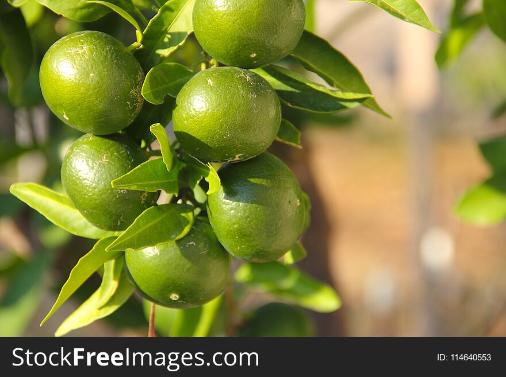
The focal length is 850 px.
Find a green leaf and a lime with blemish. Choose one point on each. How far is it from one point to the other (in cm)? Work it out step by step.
Green leaf: at (309, 92), depth ≈ 41.7 cm
Lime with blemish: at (91, 82), depth ≈ 38.5 cm
Gap across the image ≈ 10.1 cm
Depth gap = 41.7 - 38.5 = 3.2 cm
Distance = sqrt(gap across the image^2 + depth gap^2) = sqrt(10.1^2 + 3.2^2) = 10.6 cm
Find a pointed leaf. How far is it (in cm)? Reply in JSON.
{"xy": [57, 210], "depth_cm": 43.6}
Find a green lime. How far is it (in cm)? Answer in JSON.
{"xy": [257, 209], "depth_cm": 39.7}
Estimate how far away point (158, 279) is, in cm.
40.4
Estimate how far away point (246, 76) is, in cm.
38.8
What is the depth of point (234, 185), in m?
0.401
